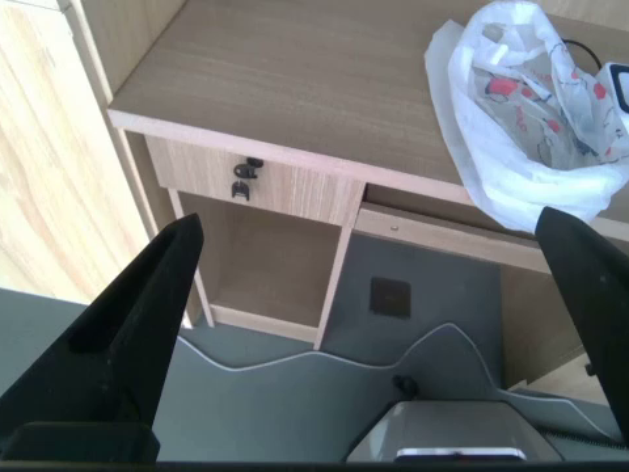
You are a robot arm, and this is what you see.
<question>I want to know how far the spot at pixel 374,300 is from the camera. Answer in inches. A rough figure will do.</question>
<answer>about 47 in</answer>
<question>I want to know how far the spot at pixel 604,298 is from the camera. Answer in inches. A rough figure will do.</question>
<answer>about 4 in</answer>
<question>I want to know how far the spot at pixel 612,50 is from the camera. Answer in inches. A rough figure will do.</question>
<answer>about 28 in</answer>
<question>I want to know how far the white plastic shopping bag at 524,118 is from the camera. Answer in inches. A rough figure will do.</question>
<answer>about 23 in</answer>
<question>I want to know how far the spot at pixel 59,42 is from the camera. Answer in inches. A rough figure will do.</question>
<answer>about 18 in</answer>
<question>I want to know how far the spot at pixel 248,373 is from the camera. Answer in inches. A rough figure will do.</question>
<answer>about 41 in</answer>
